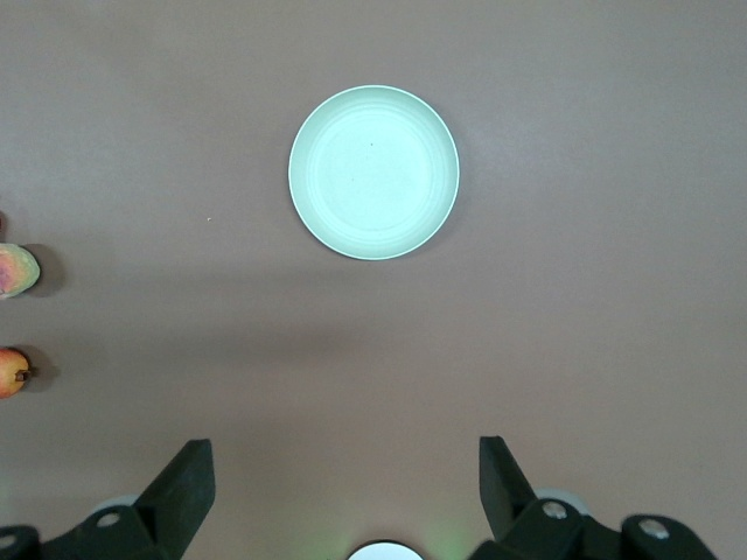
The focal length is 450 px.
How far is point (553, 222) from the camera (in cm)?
61.7
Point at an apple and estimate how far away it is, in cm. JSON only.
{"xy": [14, 364], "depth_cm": 64.6}
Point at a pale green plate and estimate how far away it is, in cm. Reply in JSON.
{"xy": [375, 160], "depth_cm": 60.9}
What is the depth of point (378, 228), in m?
0.622
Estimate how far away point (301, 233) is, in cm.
63.4
